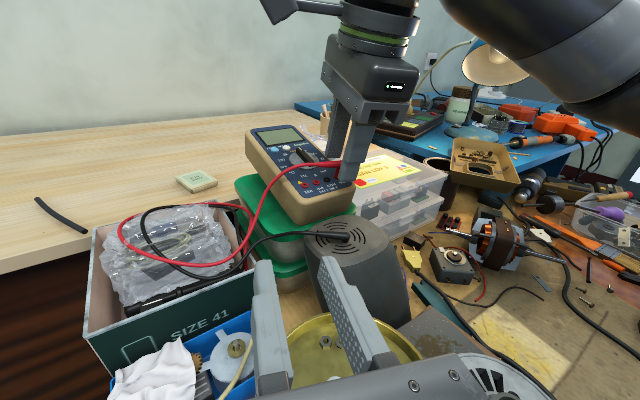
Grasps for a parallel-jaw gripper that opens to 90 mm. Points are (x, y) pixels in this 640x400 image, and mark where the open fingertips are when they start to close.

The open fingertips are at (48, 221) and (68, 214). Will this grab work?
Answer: Yes

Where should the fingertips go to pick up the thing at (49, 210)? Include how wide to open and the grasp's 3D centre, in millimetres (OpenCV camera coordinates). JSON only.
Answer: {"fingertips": [[43, 221], [68, 212]], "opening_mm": 29, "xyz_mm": [-387, 25, 384]}

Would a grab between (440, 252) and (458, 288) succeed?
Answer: Yes

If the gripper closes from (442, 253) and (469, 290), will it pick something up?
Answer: Yes

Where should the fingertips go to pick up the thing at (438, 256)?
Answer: [[422, 257], [478, 279]]

